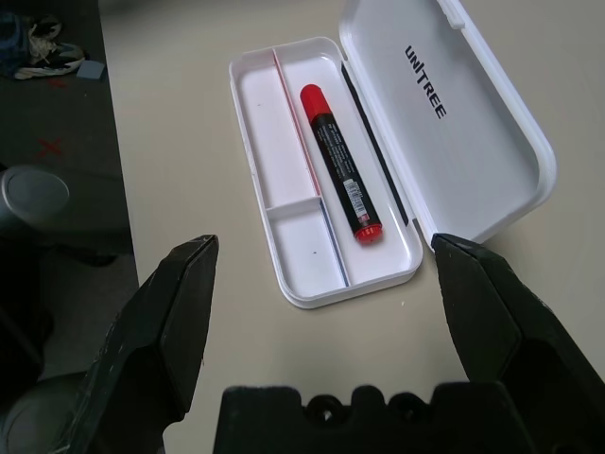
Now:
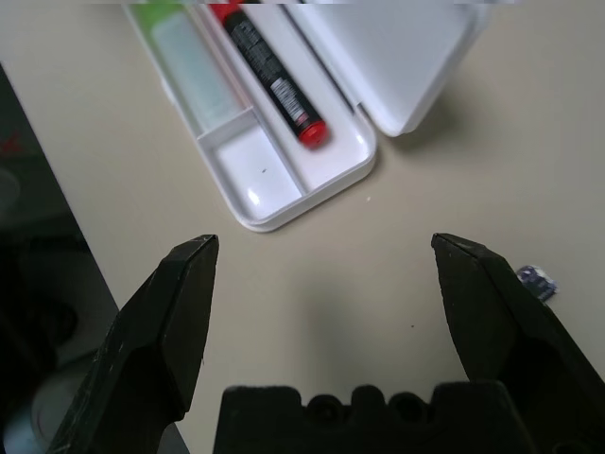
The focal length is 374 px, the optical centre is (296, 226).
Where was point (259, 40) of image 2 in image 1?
[342, 141]
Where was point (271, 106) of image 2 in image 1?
[336, 199]
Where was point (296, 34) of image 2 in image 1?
[370, 145]
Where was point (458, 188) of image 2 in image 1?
hidden
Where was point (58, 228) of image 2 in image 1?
[86, 241]
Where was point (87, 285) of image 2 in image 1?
[75, 297]
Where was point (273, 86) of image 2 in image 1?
[345, 183]
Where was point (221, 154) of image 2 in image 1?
[280, 228]
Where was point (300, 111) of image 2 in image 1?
[363, 210]
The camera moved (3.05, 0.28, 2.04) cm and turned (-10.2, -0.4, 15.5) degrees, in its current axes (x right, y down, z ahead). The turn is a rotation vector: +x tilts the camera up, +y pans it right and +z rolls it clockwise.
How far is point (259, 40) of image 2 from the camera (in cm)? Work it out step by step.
Same point in image 1: (342, 141)
Lens distortion: small
Without the rotation = (342, 141) rotated by (10.2, 0.4, -15.5) degrees = (312, 57)
Disparity in x = 312 - 259 = 53 px
Pixels from centre = 312 - 296 = 16 px
Depth = (focal length · move right - pixels from centre · move ahead) / disparity = (374 · 3.05 - 16 · 2.04) / 53 = (1140.7 - 32.64) / 53 = 1108.06 / 53 = 20.9 cm
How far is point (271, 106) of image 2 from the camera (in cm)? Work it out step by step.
Same point in image 1: (336, 199)
Lens distortion: small
Without the rotation = (336, 199) rotated by (10.2, 0.4, -15.5) degrees = (322, 121)
Disparity in x = 322 - 271 = 51 px
Pixels from centre = 322 - 296 = 26 px
Depth = (focal length · move right - pixels from centre · move ahead) / disparity = (374 · 3.05 - 26 · 2.04) / 51 = (1140.7 - 53.04) / 51 = 1087.66 / 51 = 21.3 cm
